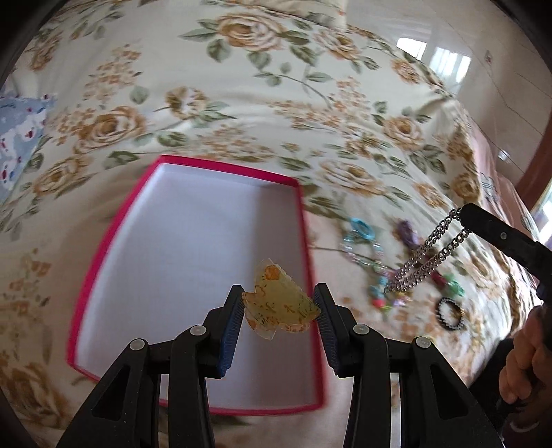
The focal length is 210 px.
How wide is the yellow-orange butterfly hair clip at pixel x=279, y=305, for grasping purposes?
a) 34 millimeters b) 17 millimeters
a) 34 millimeters

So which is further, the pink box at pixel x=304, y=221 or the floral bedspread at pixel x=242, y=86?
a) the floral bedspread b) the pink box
a) the floral bedspread

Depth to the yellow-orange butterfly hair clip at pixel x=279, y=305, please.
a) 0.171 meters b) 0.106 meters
b) 0.106 meters

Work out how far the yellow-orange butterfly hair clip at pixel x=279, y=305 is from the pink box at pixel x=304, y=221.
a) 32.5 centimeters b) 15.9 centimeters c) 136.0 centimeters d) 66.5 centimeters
b) 15.9 centimeters

